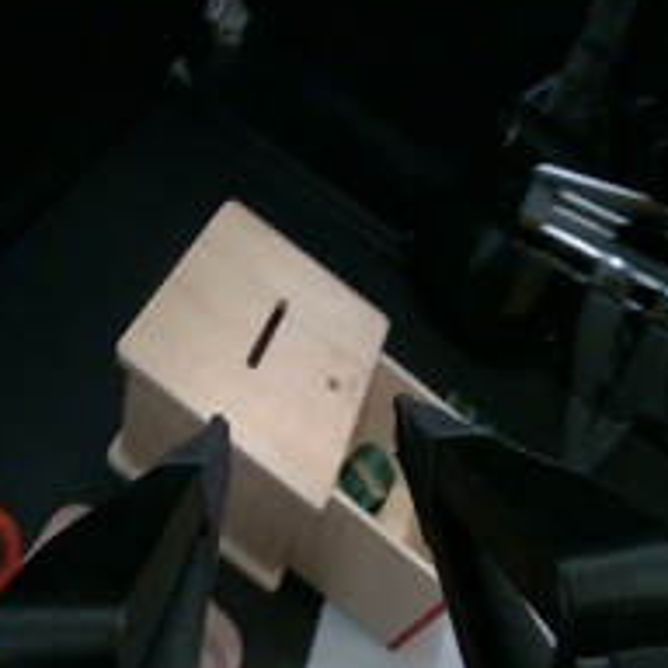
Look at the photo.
Find the pale wooden box and give the pixel.
252,367

Verify: the spot at 5,474 has smaller depth from the camera than the spot at 339,193.
yes

Is the separation between the spot at 401,276 and the camera under 40 centimeters?
no

